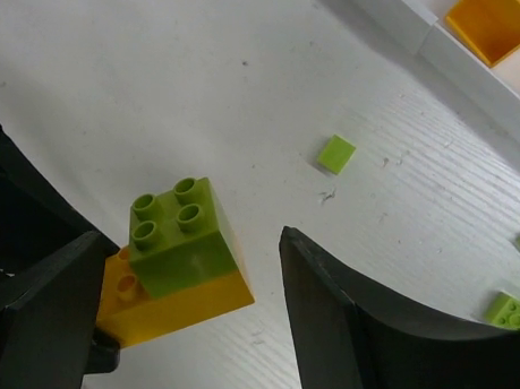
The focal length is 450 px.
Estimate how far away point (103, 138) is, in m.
0.274
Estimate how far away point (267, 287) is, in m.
0.245
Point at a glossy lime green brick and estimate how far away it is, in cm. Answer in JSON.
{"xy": [180, 235], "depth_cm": 14.3}
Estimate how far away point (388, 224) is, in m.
0.229
